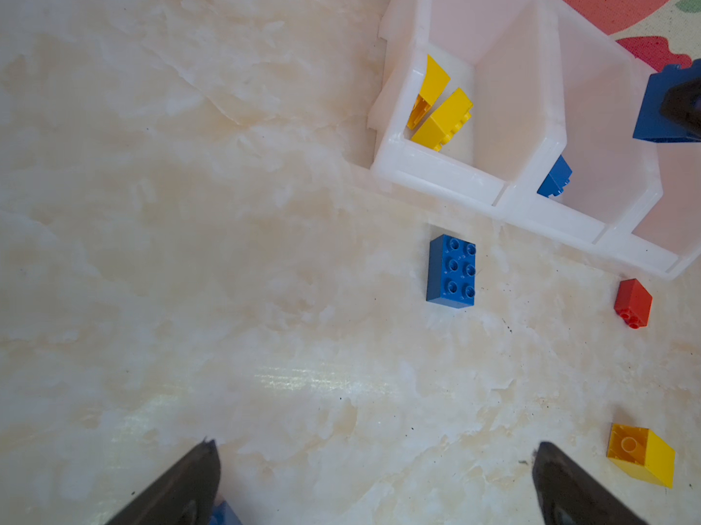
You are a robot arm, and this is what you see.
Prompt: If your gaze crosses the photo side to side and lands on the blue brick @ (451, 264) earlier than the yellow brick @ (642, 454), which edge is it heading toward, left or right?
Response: right

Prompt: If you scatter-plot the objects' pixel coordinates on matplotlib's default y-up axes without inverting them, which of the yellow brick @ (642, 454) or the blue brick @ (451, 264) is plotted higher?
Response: the yellow brick

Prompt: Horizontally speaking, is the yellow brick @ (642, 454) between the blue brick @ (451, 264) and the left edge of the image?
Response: no

